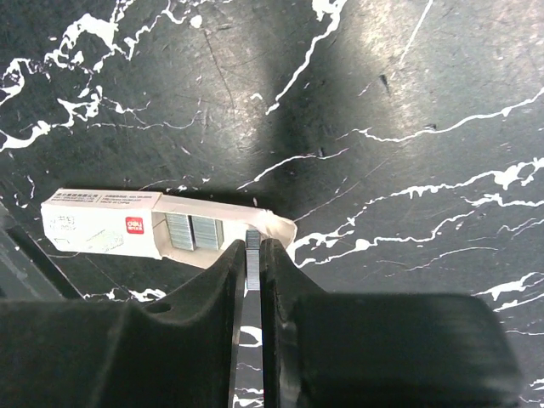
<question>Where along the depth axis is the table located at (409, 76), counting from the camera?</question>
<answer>12.7cm.</answer>
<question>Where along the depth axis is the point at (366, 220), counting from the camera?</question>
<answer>16.0cm.</answer>
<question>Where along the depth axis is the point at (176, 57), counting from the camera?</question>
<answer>13.3cm.</answer>
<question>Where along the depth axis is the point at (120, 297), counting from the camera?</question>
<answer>20.8cm.</answer>
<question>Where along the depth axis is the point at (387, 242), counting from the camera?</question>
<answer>16.6cm.</answer>
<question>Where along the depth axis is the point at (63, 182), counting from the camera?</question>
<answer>16.9cm.</answer>
